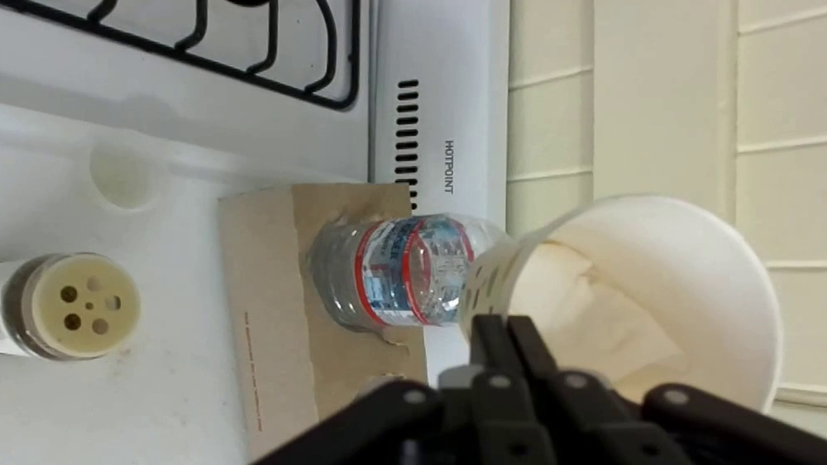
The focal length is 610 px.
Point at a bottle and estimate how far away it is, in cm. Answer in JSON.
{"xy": [390, 266], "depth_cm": 32.7}
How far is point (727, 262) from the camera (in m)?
0.186
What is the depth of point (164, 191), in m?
0.368
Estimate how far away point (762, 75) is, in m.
0.420
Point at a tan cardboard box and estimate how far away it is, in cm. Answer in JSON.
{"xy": [309, 362], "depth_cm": 34.9}
